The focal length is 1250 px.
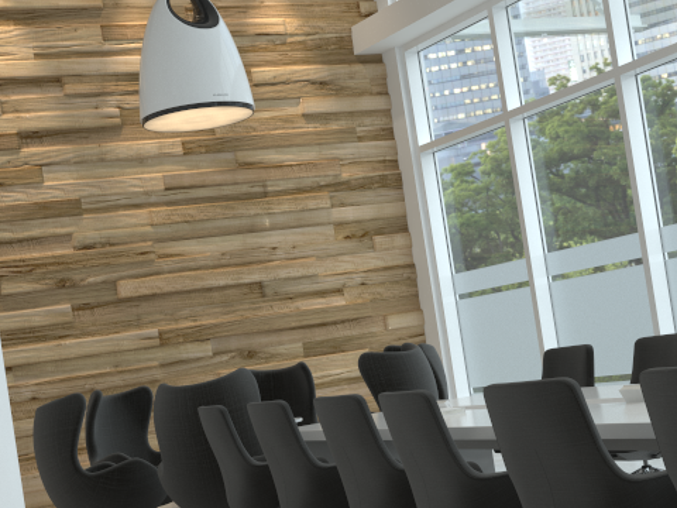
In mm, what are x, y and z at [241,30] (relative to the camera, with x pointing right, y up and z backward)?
(-988, 2287, -13045)

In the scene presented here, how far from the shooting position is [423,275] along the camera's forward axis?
13.4 meters

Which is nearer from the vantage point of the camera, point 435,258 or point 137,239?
point 137,239

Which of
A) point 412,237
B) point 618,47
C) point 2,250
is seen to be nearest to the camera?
point 618,47

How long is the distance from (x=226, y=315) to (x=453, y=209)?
8.69 ft

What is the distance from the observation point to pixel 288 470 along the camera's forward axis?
20.1 feet

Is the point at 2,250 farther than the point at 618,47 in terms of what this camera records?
Yes

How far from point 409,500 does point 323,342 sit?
7.71 m

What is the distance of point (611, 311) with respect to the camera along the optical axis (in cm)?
1124

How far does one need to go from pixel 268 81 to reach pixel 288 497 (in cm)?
755

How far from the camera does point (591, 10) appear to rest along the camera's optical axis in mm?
11147

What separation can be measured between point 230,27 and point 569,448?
9.71 metres

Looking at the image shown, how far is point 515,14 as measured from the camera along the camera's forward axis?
1208cm

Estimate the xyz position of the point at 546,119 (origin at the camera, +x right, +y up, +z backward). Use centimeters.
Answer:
(196, 126, -1180)

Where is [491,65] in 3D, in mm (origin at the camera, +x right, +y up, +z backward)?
(1515, 1855, -12460)

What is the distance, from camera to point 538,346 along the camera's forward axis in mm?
12193

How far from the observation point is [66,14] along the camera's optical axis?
12.4m

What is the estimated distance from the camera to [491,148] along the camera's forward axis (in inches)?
495

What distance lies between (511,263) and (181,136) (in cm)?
354

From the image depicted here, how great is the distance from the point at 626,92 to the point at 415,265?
3590 millimetres

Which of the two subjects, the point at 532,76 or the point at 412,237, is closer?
the point at 532,76

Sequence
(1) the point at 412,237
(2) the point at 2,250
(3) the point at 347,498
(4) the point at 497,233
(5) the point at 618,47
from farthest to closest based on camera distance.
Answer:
1. (1) the point at 412,237
2. (4) the point at 497,233
3. (2) the point at 2,250
4. (5) the point at 618,47
5. (3) the point at 347,498

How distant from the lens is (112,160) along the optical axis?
12.3 meters
